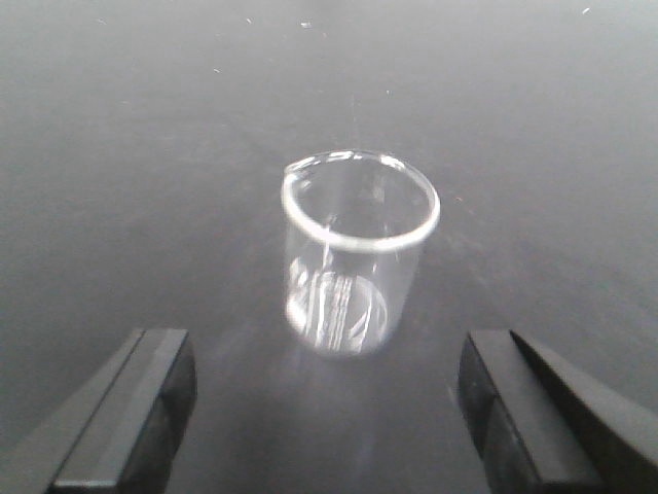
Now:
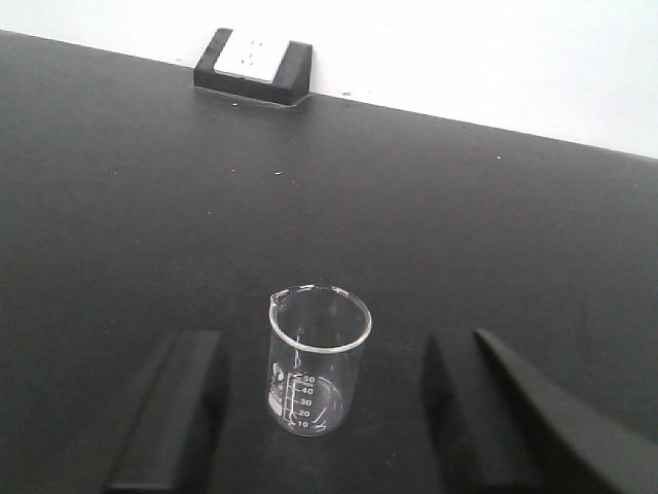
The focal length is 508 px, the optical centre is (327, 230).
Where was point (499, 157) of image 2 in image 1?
[588, 10]
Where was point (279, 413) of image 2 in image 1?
[302, 323]
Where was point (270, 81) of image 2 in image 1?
out of view
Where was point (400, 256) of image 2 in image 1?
[462, 128]
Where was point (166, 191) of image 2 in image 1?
[164, 44]
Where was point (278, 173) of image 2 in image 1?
[305, 24]
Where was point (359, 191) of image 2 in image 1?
[408, 49]
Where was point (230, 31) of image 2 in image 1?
out of view
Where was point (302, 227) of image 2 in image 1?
[335, 91]
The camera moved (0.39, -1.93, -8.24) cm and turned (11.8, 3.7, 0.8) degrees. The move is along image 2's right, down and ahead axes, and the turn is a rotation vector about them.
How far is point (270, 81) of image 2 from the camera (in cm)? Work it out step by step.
Match in image 1: out of view, so can't triangulate
Depth ≈ 70.1 cm
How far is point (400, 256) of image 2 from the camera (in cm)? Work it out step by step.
Match in image 1: (462, 128)
Lens distortion: small
Corrected for the turn = (462, 128) rotated by (-11.8, -3.7, -0.8) degrees = (424, 233)
Parallax in x = 424 − 400 = 24 px
Pixels from centre = 424 − 327 = 97 px
Depth = (focal length × move right − pixels from centre × move ahead) / parallax = (508 × 0.39 − 97 × (-8.24)) / 24 = (198.12 − (-799.28)) / 24 = 997.4 / 24 = 41.6 cm
